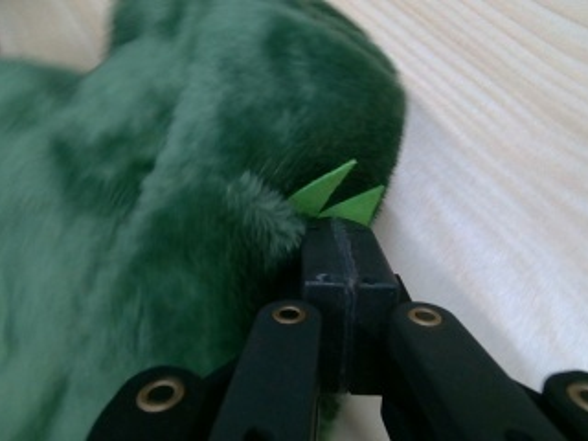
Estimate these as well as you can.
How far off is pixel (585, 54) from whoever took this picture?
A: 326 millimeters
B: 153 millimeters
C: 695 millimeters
B: 153 millimeters
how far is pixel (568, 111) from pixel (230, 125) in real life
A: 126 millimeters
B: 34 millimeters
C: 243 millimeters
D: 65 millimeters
A: 126 millimeters
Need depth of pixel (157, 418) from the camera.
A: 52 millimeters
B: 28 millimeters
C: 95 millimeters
A: 52 millimeters
